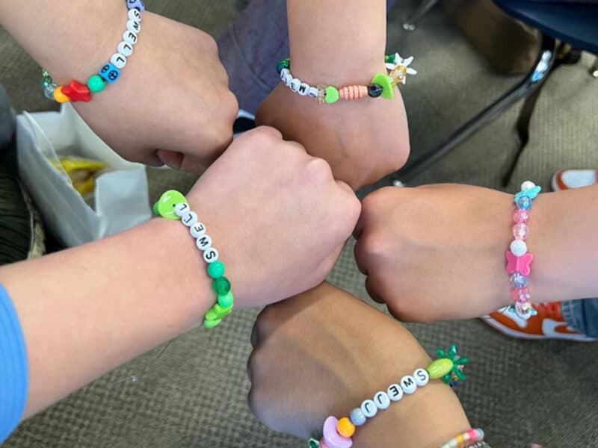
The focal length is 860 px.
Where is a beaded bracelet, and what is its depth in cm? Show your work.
Location: (352, 90)
Endpoints: (288, 86), (416, 74)
Span in pixels = sqrt((416 - 288)^2 + (86 - 74)^2) = 129 px
Physical span: about 7.1 cm
Depth = focal length * physical span / span in pixels = 860 * 7.1 / 129 = 47.3 cm
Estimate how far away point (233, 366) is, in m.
0.674
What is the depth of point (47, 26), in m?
0.438
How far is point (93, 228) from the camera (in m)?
0.659
